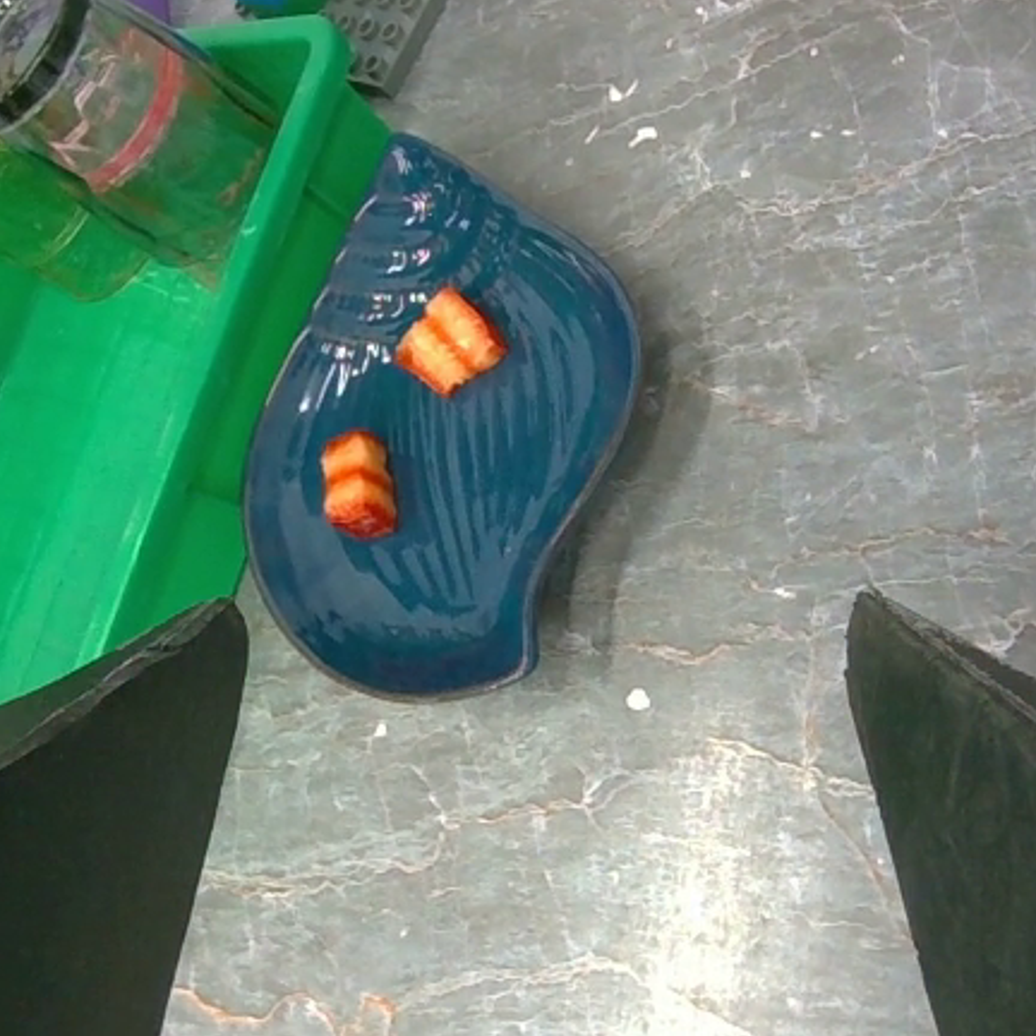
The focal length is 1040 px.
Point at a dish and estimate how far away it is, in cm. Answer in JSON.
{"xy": [404, 607], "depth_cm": 34.7}
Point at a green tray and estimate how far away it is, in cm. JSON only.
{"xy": [15, 523], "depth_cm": 49.8}
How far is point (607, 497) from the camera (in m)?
0.343
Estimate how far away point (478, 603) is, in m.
0.335
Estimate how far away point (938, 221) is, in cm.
31.4
